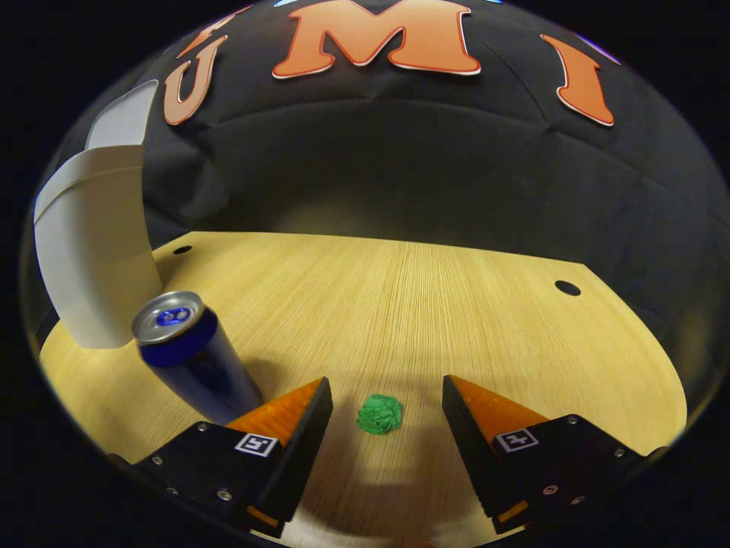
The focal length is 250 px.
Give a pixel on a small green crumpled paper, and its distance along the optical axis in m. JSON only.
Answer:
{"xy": [380, 415], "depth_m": 0.154}

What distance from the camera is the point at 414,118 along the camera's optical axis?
0.31 metres

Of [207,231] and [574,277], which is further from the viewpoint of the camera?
[207,231]

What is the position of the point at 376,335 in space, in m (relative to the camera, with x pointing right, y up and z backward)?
(0.012, -0.075, -0.254)

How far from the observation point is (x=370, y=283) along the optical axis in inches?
13.85

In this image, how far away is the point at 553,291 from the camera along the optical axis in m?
0.33

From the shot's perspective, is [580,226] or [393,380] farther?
[580,226]

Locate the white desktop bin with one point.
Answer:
(90, 250)

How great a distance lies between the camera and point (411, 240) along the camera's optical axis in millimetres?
499

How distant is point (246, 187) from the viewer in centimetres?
46.6

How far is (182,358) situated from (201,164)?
0.57 metres

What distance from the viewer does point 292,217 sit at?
0.51m

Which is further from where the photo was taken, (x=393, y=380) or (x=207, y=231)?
(x=207, y=231)

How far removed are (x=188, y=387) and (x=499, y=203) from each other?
0.51 meters

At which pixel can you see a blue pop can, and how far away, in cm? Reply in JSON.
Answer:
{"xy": [194, 358], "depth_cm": 9.8}

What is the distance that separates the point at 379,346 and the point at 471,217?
337 millimetres

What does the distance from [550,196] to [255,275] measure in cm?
55.0

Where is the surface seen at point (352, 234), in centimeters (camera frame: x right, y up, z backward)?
(-2.7, 9.7, -51.4)

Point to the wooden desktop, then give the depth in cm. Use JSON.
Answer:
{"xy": [423, 305], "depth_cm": 30.3}

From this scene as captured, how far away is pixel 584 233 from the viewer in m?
0.35

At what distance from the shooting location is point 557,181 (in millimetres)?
308
